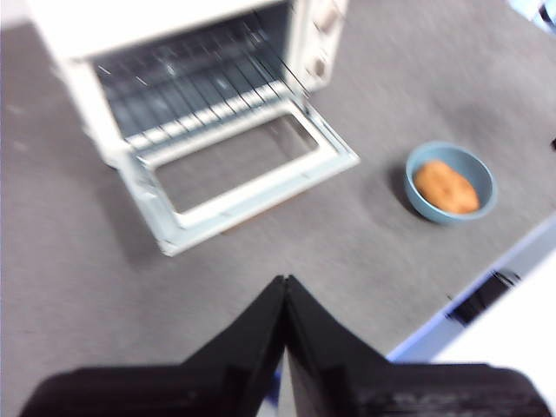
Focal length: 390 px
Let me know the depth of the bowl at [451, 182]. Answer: 0.527 m.
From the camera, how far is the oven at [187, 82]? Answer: 0.604 m.
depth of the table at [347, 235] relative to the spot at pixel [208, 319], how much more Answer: 0.076 m.
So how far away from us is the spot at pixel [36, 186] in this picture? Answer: 0.528 m.
